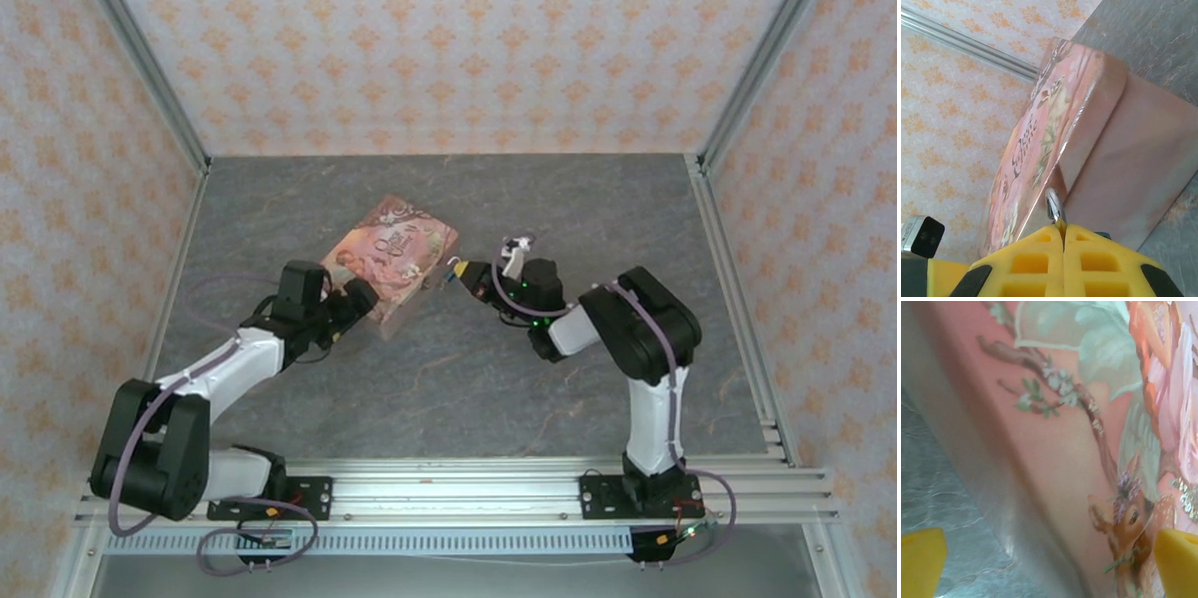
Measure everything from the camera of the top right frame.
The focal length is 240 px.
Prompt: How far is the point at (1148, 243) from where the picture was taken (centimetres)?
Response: 15.8 cm.

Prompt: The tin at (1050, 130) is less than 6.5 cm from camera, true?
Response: No.

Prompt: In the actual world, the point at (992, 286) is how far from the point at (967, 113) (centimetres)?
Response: 68.3 cm.

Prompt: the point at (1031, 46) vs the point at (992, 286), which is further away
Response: The point at (1031, 46).

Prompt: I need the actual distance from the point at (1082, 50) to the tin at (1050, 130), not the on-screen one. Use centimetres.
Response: 4.9 cm.

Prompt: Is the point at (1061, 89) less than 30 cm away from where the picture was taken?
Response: Yes.

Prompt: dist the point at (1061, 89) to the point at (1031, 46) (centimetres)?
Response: 55.2 cm.

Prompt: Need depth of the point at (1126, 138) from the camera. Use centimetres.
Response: 12.0 cm.

